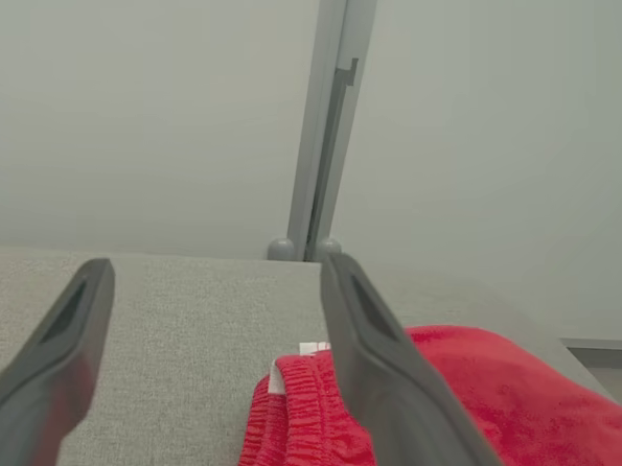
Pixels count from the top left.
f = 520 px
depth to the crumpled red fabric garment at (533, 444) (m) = 0.226
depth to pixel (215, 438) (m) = 0.277
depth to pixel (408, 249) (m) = 0.801
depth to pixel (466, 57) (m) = 0.680
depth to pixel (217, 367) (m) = 0.323
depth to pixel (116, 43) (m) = 0.569
